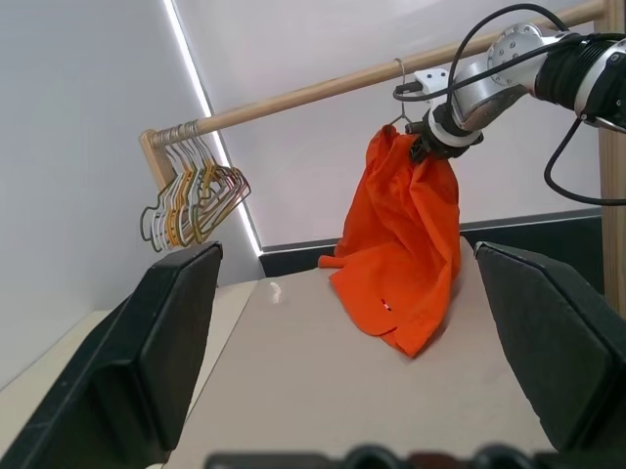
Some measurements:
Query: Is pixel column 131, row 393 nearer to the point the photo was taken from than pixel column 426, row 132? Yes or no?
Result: Yes
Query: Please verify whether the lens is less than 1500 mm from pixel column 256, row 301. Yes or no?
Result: Yes
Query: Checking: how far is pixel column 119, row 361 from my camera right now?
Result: 61 mm
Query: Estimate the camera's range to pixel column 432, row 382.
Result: 377 mm
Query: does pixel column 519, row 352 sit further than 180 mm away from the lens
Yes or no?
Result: No
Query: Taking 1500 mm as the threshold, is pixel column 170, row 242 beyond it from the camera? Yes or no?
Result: No
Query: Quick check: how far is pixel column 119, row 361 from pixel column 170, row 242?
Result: 585 mm
